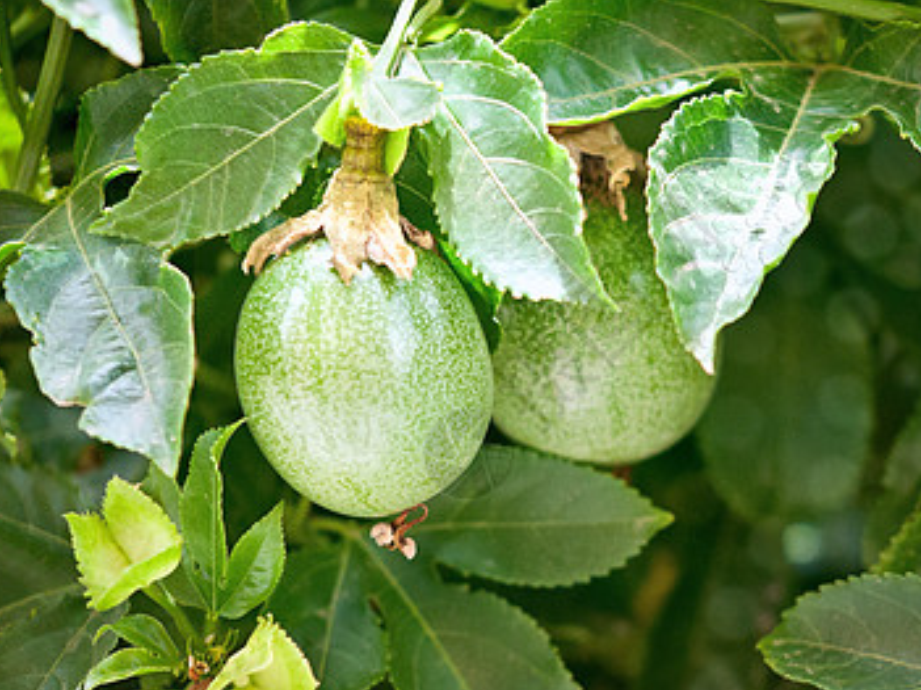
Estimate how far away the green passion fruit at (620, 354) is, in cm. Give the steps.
Edge pixels: (600, 204), (600, 465)
Physical size ≈ 6.1 cm
Apparent size = 465 - 204 = 261 px
Focal length ≈ 2540 px
Distance = focal length * physical size / apparent size = 2540 * 6.1 / 261 = 59.4 cm
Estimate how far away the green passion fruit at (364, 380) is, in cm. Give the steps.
Edge pixels: (324, 240), (324, 509)
Physical size ≈ 5.7 cm
Apparent size = 509 - 240 = 269 px
Distance = focal length * physical size / apparent size = 2540 * 5.7 / 269 = 53.8 cm
